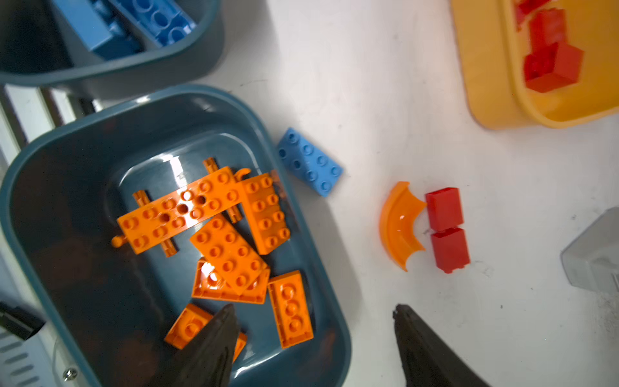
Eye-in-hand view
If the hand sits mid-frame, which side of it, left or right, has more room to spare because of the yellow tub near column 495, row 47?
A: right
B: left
B

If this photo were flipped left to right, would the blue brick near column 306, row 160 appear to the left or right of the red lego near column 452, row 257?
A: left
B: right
B

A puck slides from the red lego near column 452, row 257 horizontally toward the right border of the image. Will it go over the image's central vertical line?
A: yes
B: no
B

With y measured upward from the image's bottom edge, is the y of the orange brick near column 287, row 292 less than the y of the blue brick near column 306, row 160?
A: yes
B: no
A

